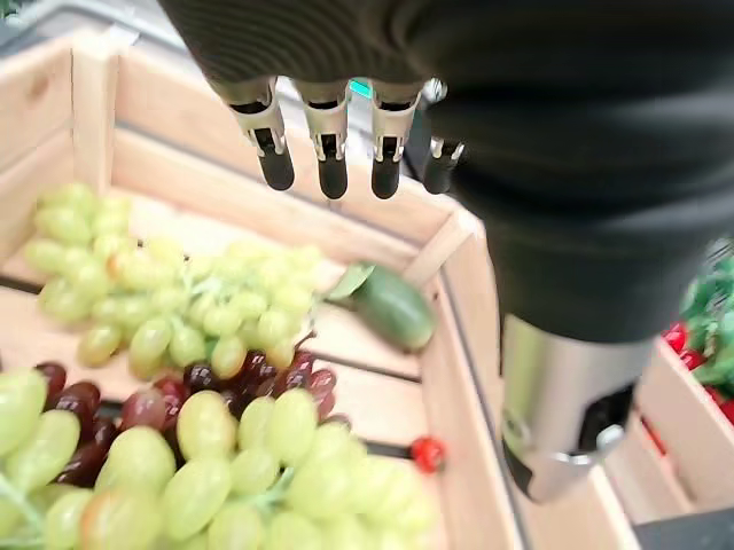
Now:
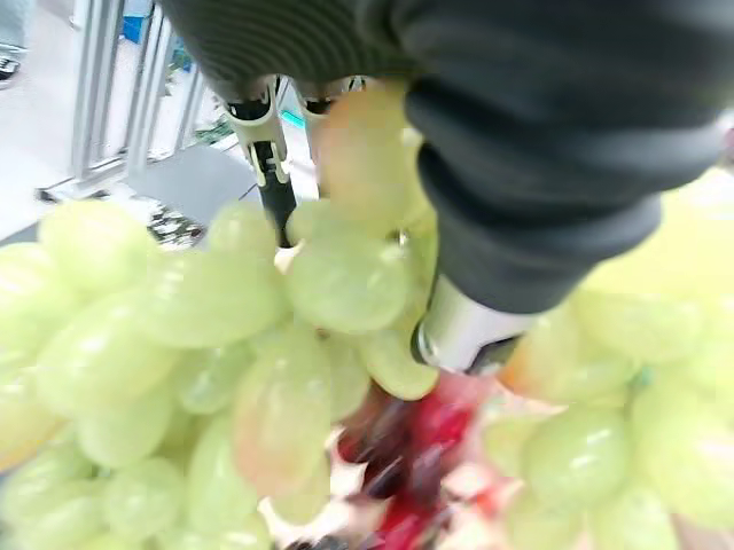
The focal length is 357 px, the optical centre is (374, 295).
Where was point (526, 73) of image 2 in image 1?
on the gripper
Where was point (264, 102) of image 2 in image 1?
on the gripper
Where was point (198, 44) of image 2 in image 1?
on the gripper
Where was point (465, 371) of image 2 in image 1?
on the gripper
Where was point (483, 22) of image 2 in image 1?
on the gripper
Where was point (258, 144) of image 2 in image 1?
on the gripper
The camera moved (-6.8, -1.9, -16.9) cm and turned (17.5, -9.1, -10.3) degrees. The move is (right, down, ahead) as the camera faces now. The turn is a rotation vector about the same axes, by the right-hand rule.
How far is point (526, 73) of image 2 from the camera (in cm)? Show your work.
In image 1: it moves with the camera, so can't triangulate
Depth by eye ≈ 4.3 cm
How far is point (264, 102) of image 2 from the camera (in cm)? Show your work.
In image 1: it moves with the camera, so can't triangulate
Depth by eye ≈ 11.6 cm
